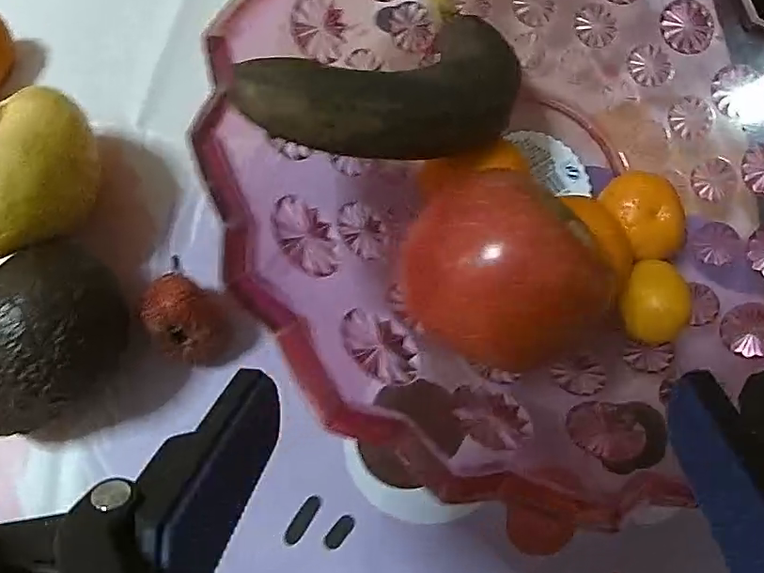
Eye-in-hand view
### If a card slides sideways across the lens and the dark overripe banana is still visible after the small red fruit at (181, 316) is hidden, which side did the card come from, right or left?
left

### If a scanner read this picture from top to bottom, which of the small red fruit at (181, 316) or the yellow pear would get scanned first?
the yellow pear

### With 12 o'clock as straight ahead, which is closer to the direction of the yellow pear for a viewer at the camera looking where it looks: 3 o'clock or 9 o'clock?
9 o'clock

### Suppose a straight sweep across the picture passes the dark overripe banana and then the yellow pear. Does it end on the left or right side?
left

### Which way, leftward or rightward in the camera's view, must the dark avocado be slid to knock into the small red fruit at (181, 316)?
rightward

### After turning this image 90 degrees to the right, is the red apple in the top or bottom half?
bottom

